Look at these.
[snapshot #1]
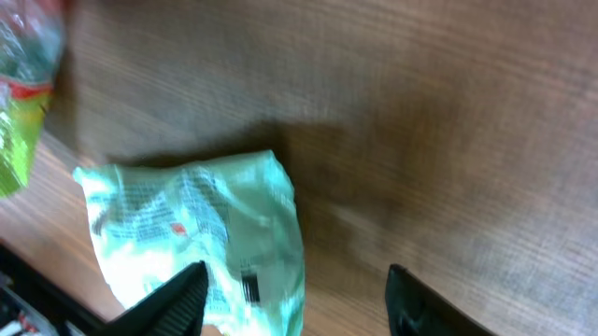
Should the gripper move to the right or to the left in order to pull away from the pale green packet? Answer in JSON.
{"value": "right"}
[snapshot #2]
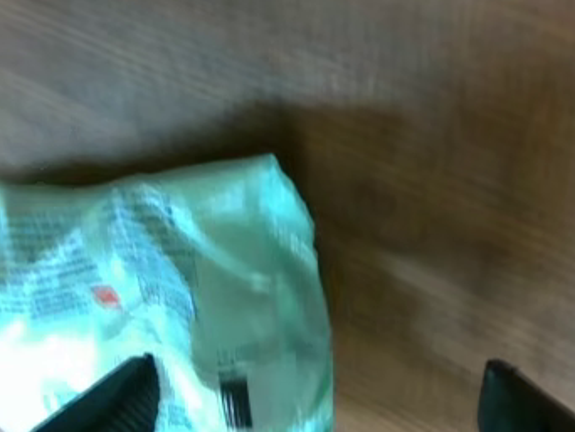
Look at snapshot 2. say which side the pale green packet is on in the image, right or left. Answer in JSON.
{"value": "left"}
